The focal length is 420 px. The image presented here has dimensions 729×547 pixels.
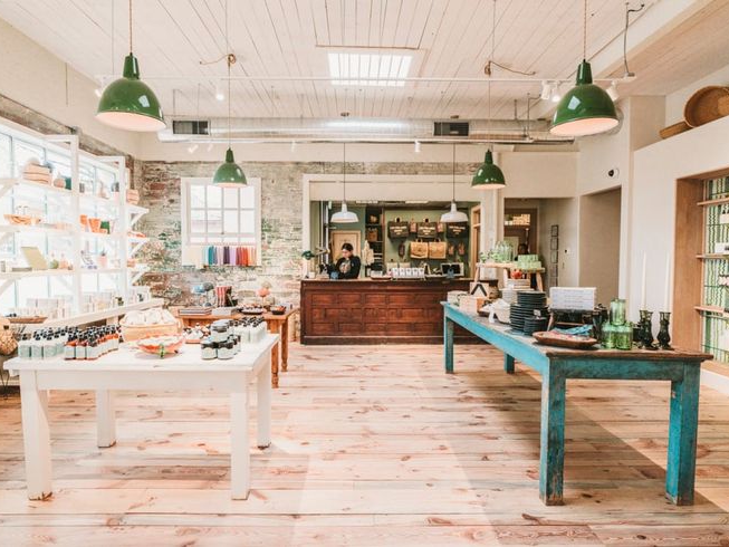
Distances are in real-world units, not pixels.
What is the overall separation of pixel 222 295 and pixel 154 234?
3.98 metres

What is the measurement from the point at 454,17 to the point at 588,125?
2.51 metres

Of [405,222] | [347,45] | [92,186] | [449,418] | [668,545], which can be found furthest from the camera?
[405,222]

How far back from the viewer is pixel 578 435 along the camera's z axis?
3.72 meters

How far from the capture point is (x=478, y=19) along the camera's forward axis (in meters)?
4.92

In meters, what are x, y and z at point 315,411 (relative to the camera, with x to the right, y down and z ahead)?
(-0.50, 1.39, 4.26)

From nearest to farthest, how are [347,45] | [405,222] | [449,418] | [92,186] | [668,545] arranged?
[668,545]
[449,418]
[347,45]
[92,186]
[405,222]

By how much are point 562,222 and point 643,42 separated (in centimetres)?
494

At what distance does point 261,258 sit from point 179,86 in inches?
137

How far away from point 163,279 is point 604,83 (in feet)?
28.2

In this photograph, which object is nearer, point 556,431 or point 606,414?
point 556,431

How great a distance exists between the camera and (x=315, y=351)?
23.3 ft

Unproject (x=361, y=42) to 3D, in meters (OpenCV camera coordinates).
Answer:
(-0.04, -2.97, 5.45)

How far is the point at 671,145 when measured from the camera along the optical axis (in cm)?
587

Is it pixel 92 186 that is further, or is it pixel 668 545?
pixel 92 186

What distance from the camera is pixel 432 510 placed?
260cm

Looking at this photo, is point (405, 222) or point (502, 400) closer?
point (502, 400)

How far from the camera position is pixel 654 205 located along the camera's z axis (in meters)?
6.23

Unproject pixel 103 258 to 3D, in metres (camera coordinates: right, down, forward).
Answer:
(-4.15, -0.24, 6.67)

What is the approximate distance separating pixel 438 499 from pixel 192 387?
1.71m

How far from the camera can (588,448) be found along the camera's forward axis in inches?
137

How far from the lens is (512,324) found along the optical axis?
357 centimetres

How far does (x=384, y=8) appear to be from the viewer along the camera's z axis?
15.4 feet
